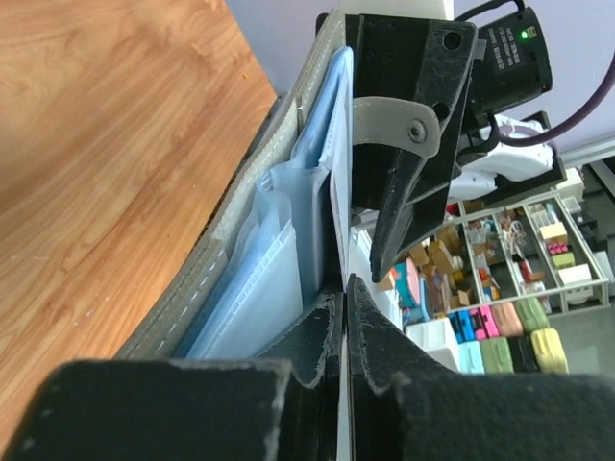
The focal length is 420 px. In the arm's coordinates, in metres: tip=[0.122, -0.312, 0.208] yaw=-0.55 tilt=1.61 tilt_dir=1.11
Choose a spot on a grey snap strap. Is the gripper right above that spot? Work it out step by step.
Grey snap strap: at (377, 112)
Going straight down, the gripper lands at: (1, 389)
Error right in the picture ≈ -0.021 m (as if seen from straight overhead; perspective puts the point's pixel right of the landing spot)
Error up in the picture ≈ 0.067 m
Picture right, in the arm's axes = (cos(yaw), sin(yaw)) = (cos(-0.55), sin(-0.55)) = (0.853, -0.523)
Picture up, in the arm's axes = (-sin(yaw), cos(yaw)) = (0.523, 0.853)
Move = error right · picture right + error up · picture up = -0.021 · (0.853, -0.523) + 0.067 · (0.523, 0.853) = (0.017, 0.068) m
New position = tip + move = (0.122, -0.312) + (0.017, 0.068) = (0.139, -0.244) m
Distance to move = √(0.017² + 0.068²) = 0.070 m
Lined up (within 0.02 m)? 0.070 ≥ 0.02, so no
